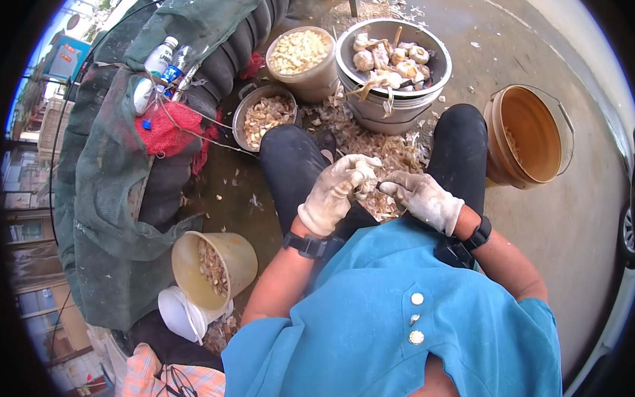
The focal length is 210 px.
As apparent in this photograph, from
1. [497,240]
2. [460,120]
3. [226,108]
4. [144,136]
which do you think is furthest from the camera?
[226,108]

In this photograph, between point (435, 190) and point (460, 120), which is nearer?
point (435, 190)

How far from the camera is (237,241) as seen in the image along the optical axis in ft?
2.714

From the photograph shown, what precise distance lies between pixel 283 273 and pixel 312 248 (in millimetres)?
62

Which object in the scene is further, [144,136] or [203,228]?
[203,228]

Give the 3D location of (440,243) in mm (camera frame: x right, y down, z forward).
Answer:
(192, 71, 287)

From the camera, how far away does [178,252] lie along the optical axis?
72.5 centimetres

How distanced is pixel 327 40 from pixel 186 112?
55.5 cm

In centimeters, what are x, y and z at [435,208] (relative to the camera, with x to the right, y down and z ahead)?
(16.8, 1.4, 27.0)

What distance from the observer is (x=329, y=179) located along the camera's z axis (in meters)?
0.319

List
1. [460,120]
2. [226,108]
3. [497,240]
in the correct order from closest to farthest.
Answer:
[497,240] → [460,120] → [226,108]

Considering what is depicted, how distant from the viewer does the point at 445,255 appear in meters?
0.267

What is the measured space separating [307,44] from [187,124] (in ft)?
1.699

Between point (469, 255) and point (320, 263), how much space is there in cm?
24.8

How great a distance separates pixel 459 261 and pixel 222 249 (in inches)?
27.91

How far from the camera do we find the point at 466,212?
256 mm

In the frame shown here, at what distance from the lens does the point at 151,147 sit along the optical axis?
381 millimetres

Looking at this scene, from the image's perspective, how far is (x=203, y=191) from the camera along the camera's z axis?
986 millimetres

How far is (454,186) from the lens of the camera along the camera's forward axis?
0.336 meters

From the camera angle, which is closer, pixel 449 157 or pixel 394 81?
pixel 449 157

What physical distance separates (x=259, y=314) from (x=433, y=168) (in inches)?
16.71

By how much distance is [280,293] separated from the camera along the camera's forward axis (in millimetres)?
311

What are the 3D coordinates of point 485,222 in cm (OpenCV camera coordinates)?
(24.7, 3.5, 24.0)
